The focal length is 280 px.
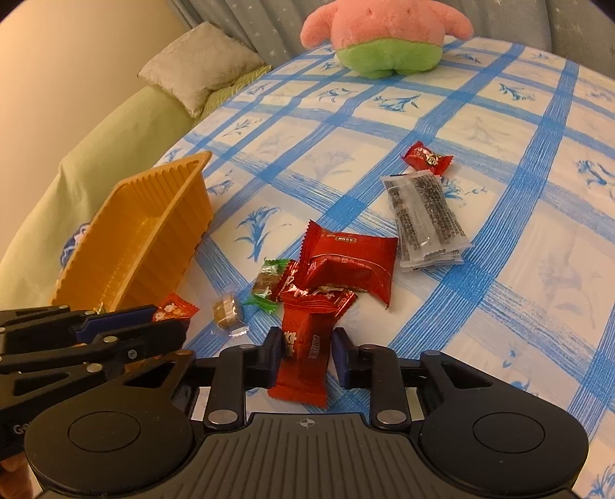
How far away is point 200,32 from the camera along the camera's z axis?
93.7cm

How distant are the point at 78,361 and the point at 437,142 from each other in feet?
1.014

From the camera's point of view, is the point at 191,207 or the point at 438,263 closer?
the point at 438,263

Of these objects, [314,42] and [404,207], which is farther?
[314,42]

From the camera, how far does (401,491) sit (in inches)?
1.41

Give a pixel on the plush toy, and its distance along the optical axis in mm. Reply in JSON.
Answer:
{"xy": [384, 34], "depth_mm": 265}

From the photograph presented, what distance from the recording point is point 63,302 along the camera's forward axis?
0.272m

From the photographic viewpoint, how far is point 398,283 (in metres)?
0.180

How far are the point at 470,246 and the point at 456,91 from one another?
0.250 m

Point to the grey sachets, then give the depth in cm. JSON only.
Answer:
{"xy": [427, 214], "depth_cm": 17.4}

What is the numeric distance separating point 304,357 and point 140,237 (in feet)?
1.097

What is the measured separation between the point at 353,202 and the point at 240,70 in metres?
1.157

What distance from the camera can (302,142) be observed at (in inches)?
12.60

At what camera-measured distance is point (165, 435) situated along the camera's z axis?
0.047 m

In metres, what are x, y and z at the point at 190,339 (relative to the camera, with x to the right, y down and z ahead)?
(-0.098, 0.062, 0.221)

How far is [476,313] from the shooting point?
0.148 meters

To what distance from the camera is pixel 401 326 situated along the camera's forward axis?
0.164 m

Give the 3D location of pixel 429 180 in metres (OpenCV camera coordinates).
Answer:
(0.090, -0.064, 0.193)
